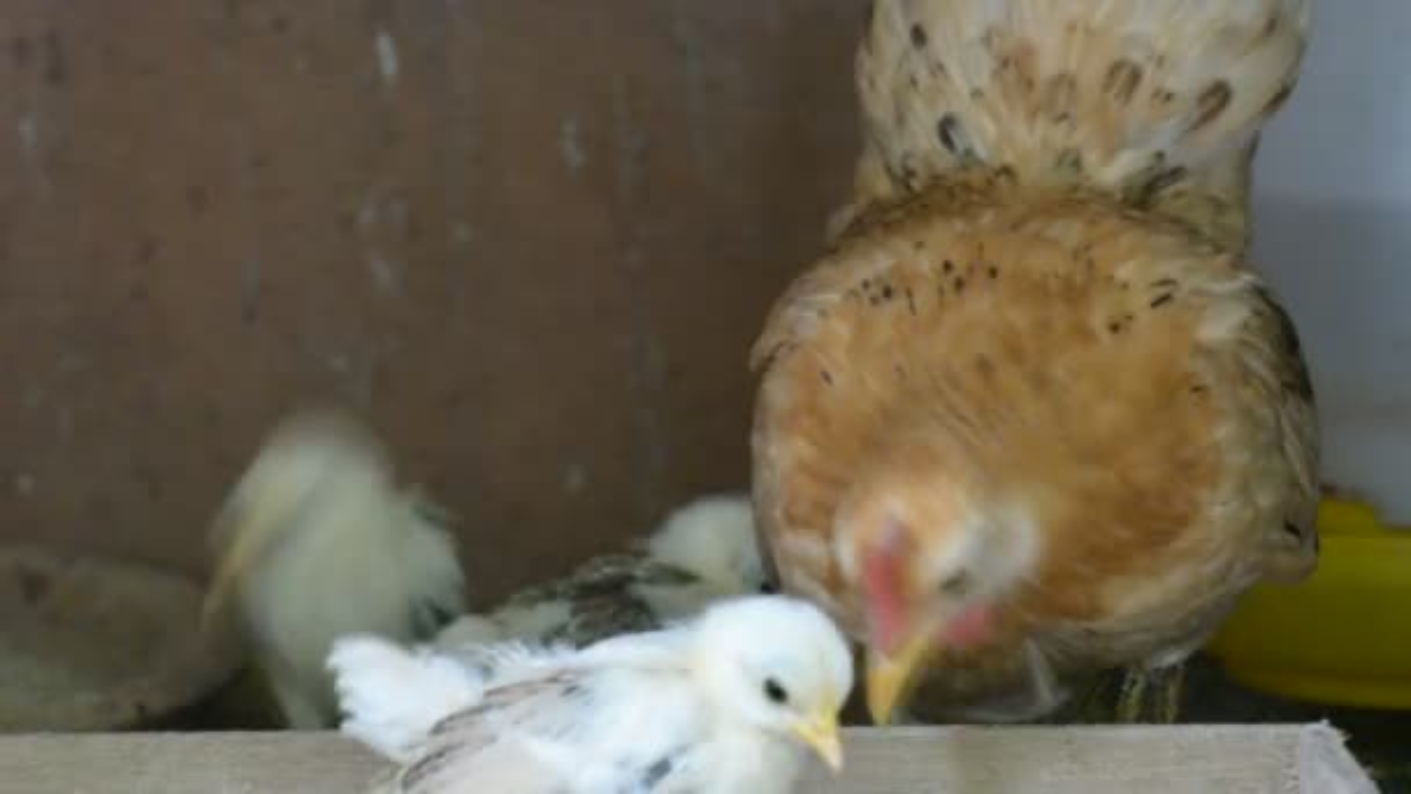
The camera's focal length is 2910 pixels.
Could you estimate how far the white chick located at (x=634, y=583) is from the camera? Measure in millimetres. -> It's about 697 mm away.
